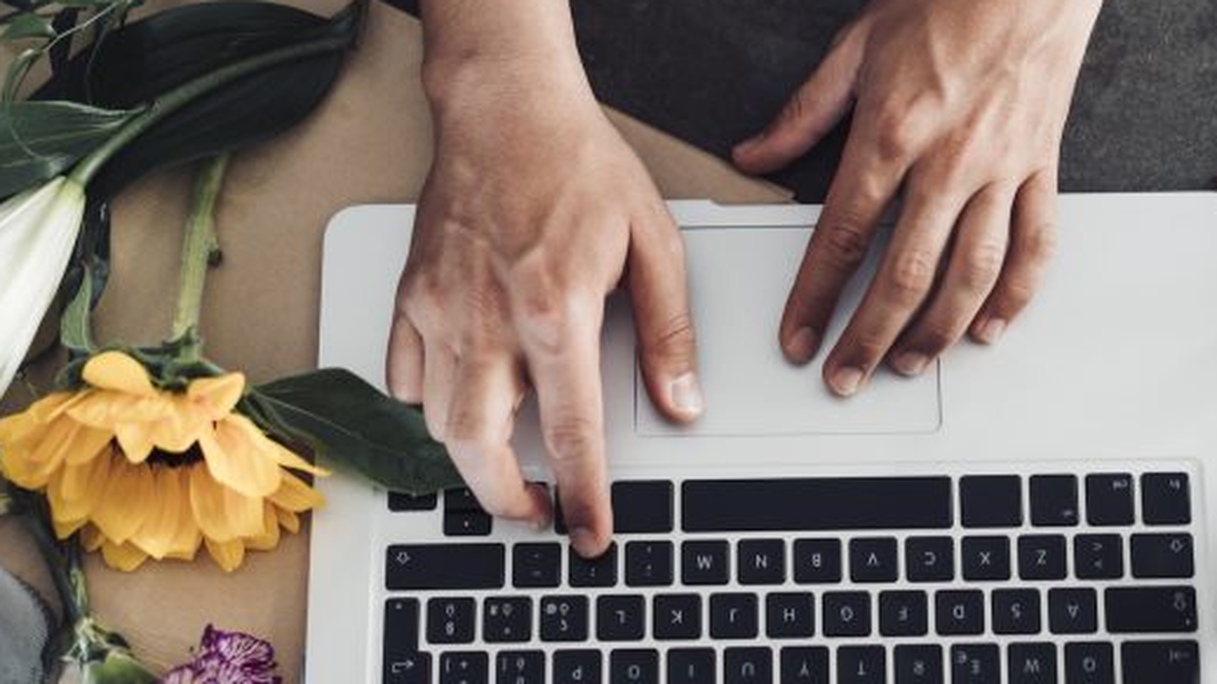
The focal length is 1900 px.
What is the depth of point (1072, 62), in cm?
67.7
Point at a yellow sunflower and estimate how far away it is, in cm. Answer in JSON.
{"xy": [153, 466], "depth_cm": 63.5}
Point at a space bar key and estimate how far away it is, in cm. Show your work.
Position in the image: (818, 504)
Endpoints: (682, 506), (952, 501)
Size in pixels = sqrt((952 - 682)**2 + (506 - 501)**2) = 270 px
True size ~ 9.0 cm
Depth = focal length * true size / size in pixels = 1900 * 9.0 / 270 = 63.3 cm
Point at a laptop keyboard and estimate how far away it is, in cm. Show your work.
Position in the image: (797, 638)
Endpoints: (381, 659), (1192, 609)
Size in pixels = sqrt((1192 - 381)**2 + (659 - 609)**2) = 813 px
True size ~ 26.9 cm
Depth = focal length * true size / size in pixels = 1900 * 26.9 / 813 = 62.9 cm
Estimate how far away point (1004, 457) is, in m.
0.641
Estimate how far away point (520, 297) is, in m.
0.642
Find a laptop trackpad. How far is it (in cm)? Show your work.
Position in the image: (757, 358)
Endpoints: (687, 264), (933, 431)
Size in pixels = sqrt((933 - 687)**2 + (431 - 264)**2) = 297 px
True size ~ 10.2 cm
Depth = focal length * true size / size in pixels = 1900 * 10.2 / 297 = 65.3 cm
